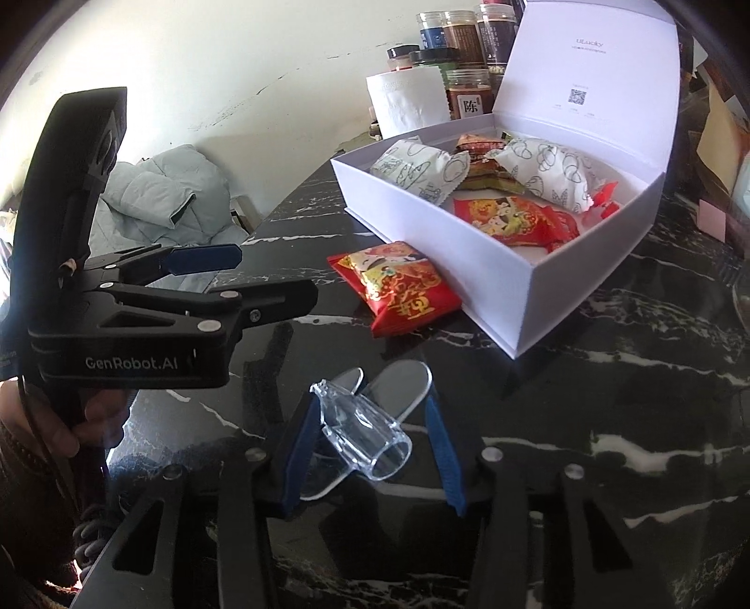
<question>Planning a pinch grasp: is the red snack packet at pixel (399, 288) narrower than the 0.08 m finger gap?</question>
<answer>yes</answer>
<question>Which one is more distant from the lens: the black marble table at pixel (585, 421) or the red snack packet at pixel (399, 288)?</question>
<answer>red snack packet</answer>
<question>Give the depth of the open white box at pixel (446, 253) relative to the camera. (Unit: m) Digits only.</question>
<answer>0.149</answer>
